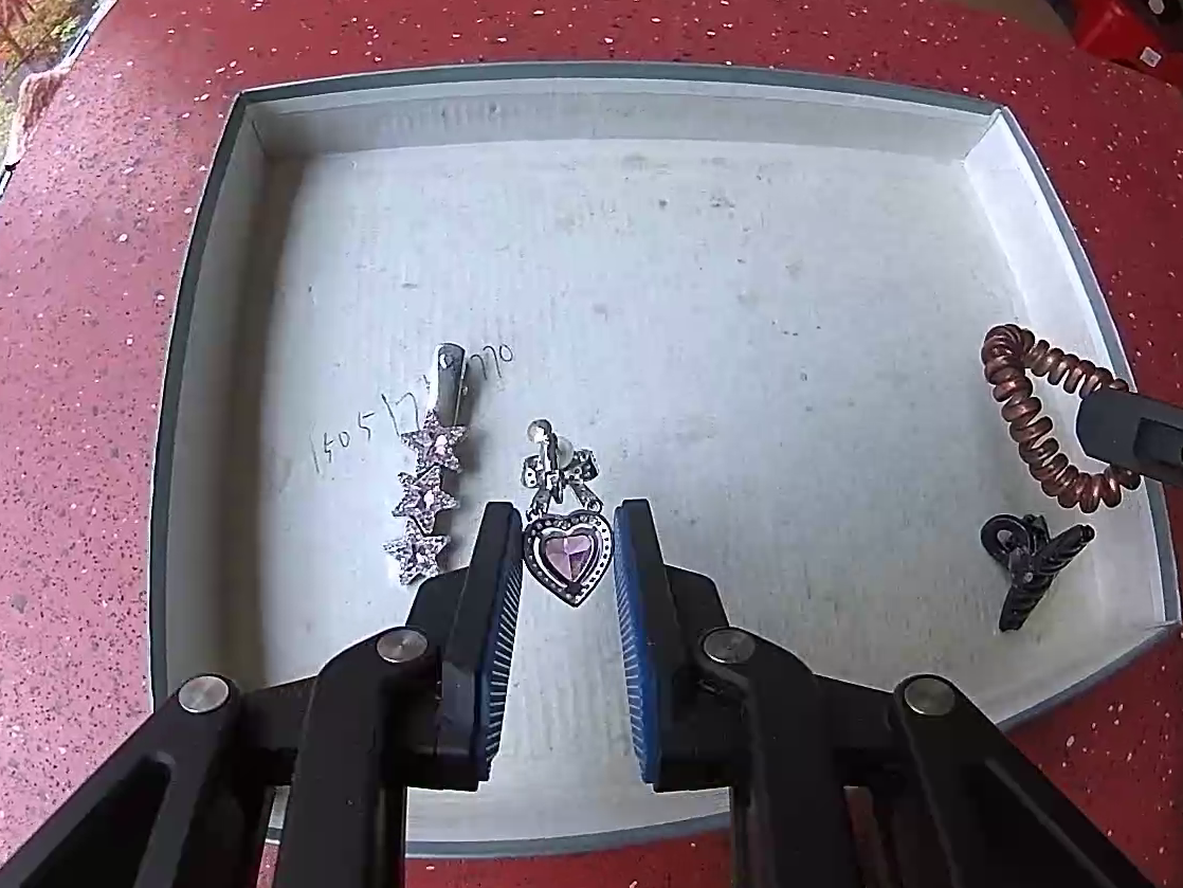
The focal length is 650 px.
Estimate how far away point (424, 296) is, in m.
0.192
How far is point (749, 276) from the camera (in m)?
0.204
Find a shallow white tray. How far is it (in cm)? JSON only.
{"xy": [741, 282], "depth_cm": 20.3}
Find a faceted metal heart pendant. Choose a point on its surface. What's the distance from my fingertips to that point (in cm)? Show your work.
Where the fingertips would meet: at (568, 522), depth ≈ 13.1 cm
Faceted metal heart pendant: at (570, 548), depth ≈ 12.4 cm
Forward = object depth − fingertip depth = 12.4 − 13.1 = -0.7 cm
Right of the fingertips ≈ 0.0 cm
Down from the fingertips ≈ 0.3 cm
Distance = √(forward² + right² + down²) = √((-0.7)² + 0.0² + 0.3²) = 0.8 cm
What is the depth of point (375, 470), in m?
0.169
